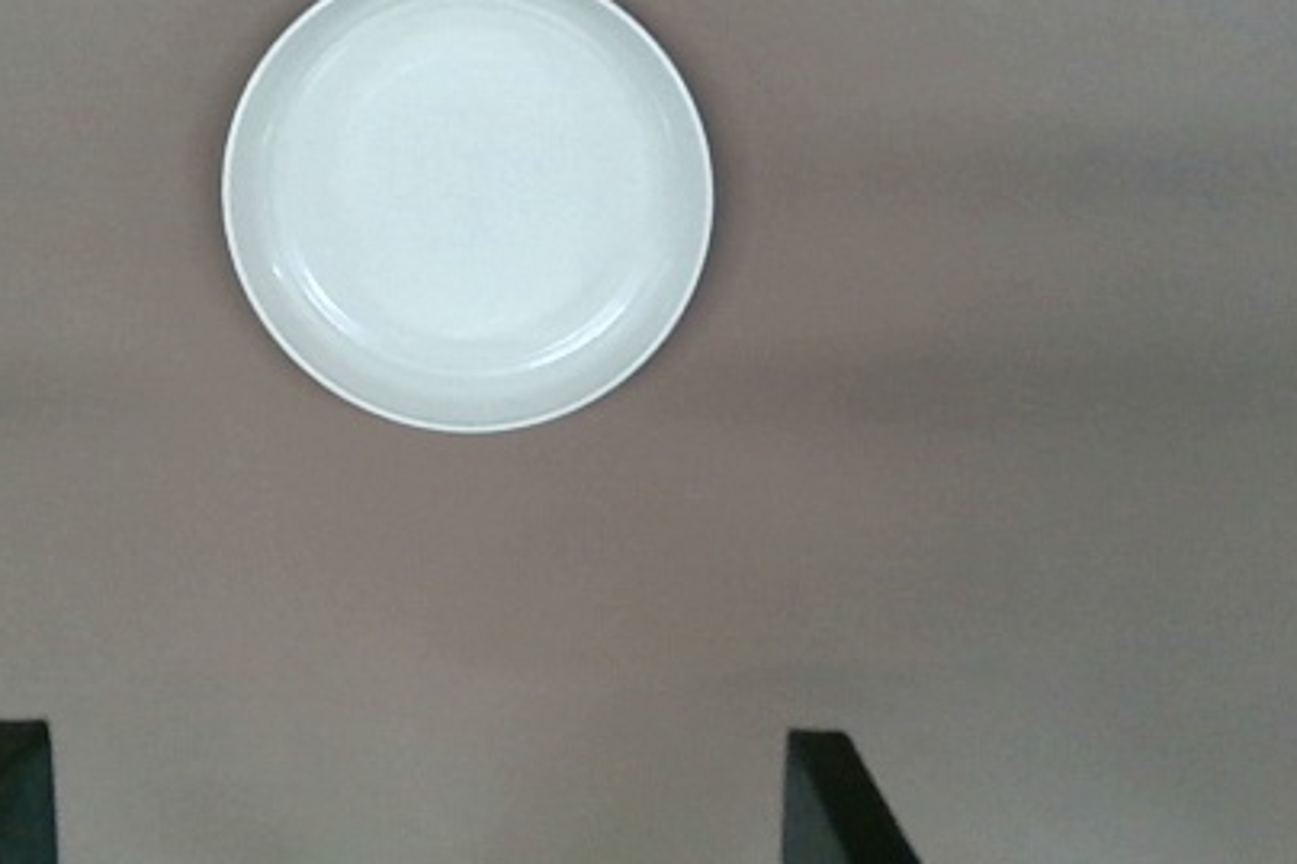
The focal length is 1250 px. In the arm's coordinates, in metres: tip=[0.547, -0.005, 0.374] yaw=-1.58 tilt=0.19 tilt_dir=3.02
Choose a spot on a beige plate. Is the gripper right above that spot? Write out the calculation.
Beige plate: at (470, 187)
Spot straight below the gripper: (494, 180)
Offset right in the picture ≈ -0.010 m
Offset up in the picture ≈ -0.003 m
Picture right, in the arm's axes = (cos(yaw), sin(yaw)) = (cos(-1.58), sin(-1.58)) = (-0.009, -1.000)
Picture up, in the arm's axes = (-sin(yaw), cos(yaw)) = (1.000, -0.009)
Move = offset right * picture right + offset up * picture up = -0.010 * (-0.009, -1.000) + (-0.003) * (1.000, -0.009) = (-0.003, 0.010) m
New position = tip + move = (0.547, -0.005) + (-0.003, 0.010) = (0.544, 0.005) m
Length of the move = sqrt((-0.003)^2 + 0.010^2) = 0.010 m
Lined up (within 0.02 m)? 0.010 < 0.02, so yes
